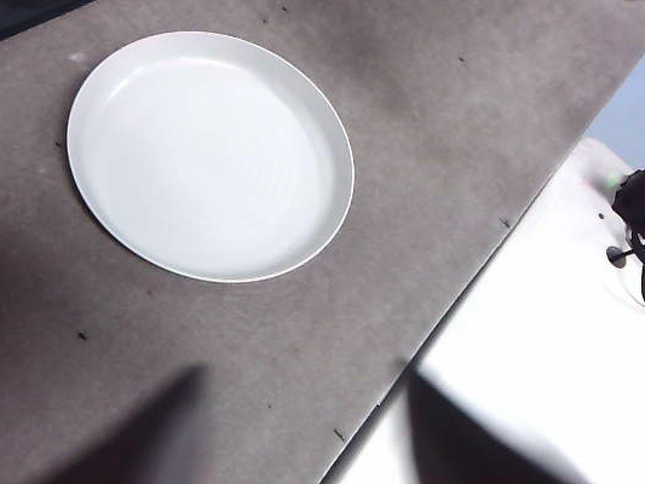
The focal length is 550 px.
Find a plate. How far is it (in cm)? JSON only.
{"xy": [209, 153], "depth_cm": 37.1}
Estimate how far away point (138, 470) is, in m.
0.079
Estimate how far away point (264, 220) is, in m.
0.366
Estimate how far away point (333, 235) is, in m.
0.368
